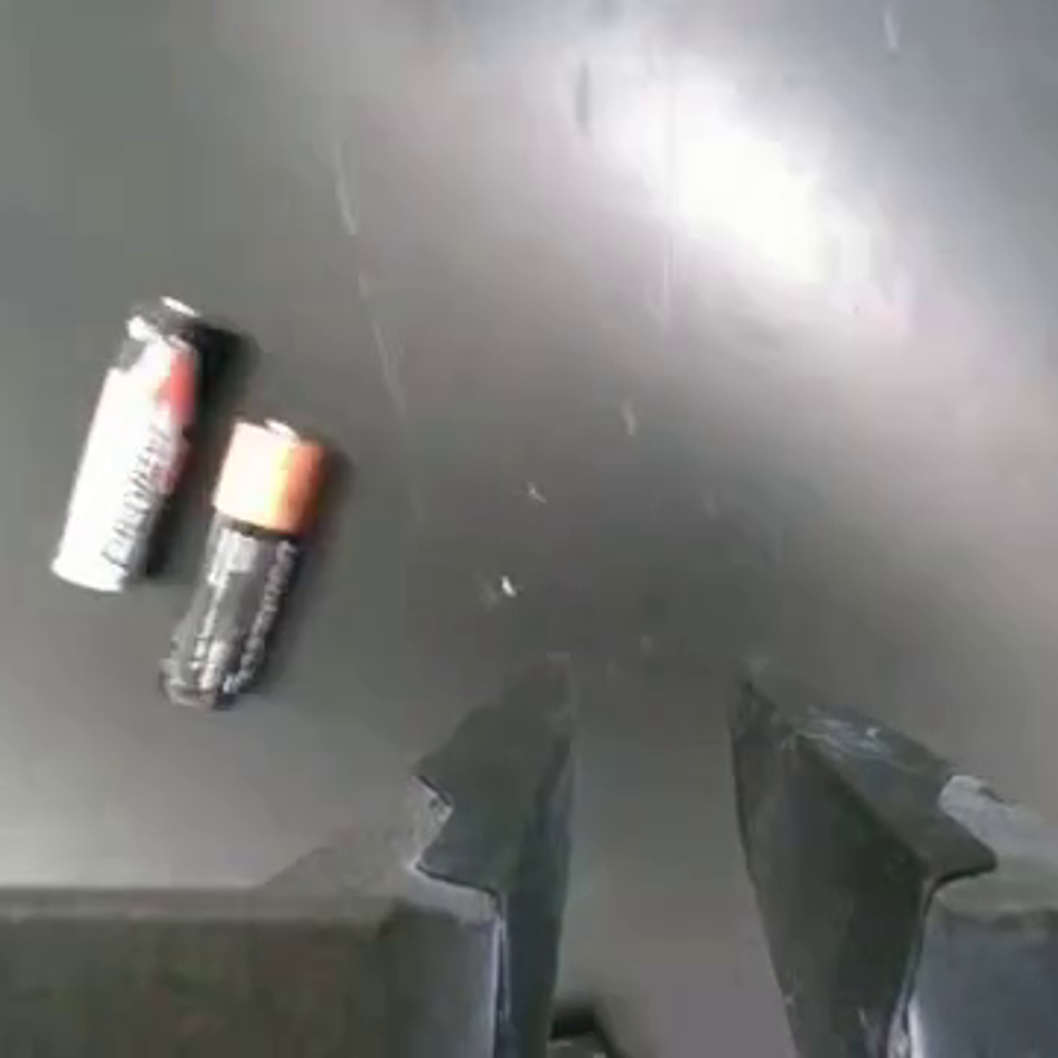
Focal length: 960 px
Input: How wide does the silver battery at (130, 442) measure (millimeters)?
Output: 16 millimeters
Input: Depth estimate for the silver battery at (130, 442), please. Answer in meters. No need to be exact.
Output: 0.16 meters
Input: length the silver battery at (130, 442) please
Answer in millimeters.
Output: 48 millimeters
